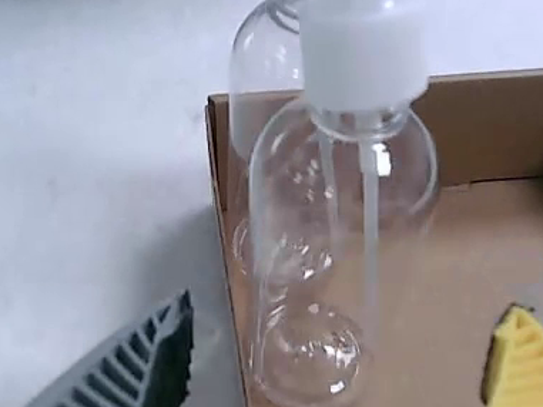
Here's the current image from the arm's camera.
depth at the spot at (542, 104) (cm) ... 24
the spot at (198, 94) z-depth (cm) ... 32
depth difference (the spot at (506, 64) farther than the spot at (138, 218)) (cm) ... 9
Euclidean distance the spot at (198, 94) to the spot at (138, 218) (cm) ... 9
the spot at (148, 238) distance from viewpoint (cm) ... 25
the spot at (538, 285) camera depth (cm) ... 24
